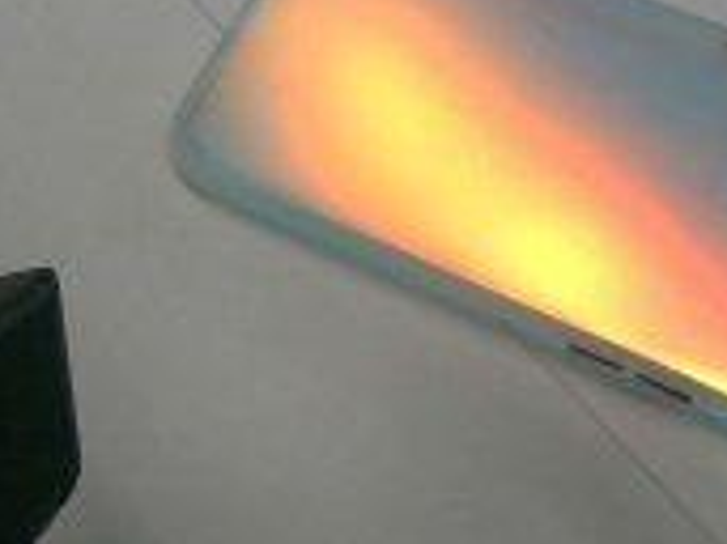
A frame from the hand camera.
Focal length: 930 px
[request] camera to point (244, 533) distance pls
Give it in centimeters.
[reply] 17.1 cm
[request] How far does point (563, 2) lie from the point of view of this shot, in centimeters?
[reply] 20.0 cm
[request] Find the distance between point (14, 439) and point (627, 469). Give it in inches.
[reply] 4.6 in
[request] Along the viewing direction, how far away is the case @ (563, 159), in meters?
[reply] 0.187 m
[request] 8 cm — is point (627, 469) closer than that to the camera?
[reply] No
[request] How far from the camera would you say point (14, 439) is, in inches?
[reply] 3.2 in
